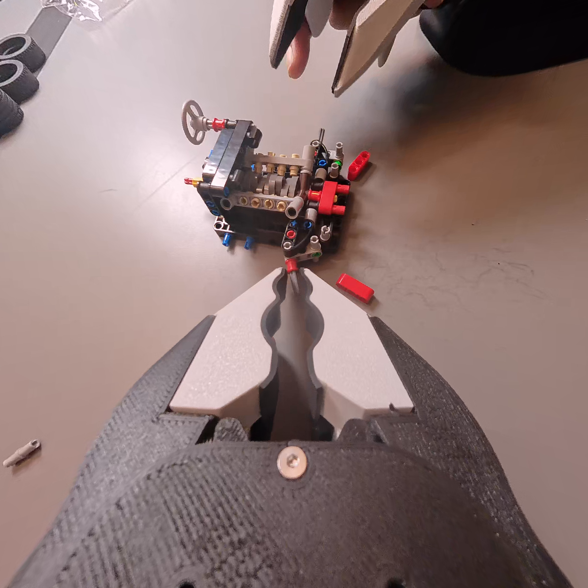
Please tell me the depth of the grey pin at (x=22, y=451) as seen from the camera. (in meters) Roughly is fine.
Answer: 0.13 meters
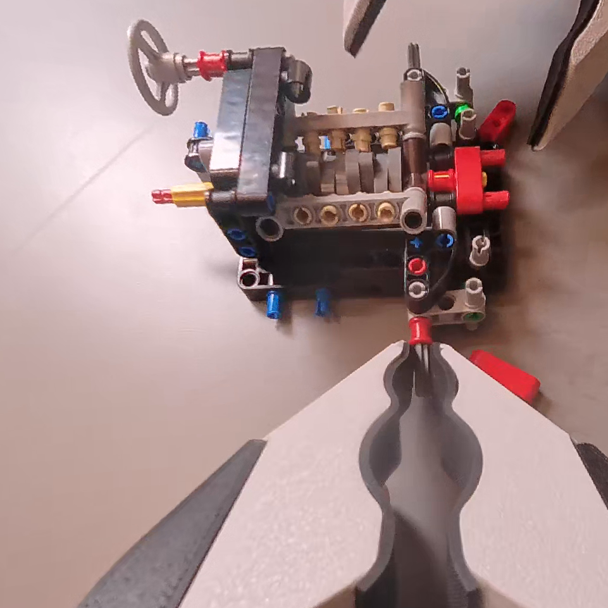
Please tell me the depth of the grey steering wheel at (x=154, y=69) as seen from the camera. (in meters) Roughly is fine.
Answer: 0.18 meters
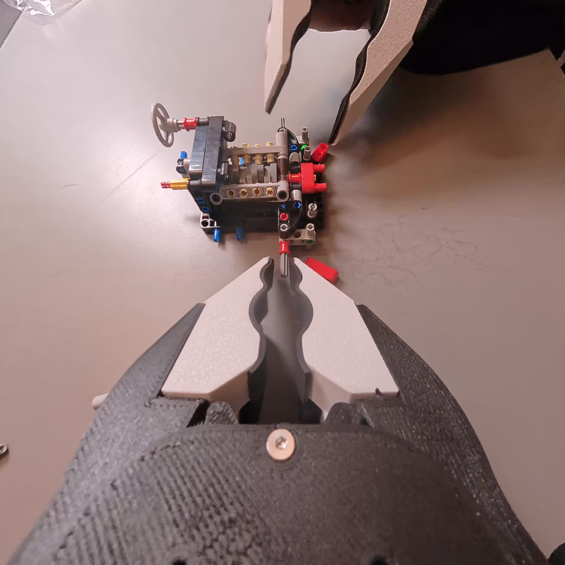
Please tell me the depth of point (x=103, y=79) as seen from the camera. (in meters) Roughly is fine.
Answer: 0.23 meters
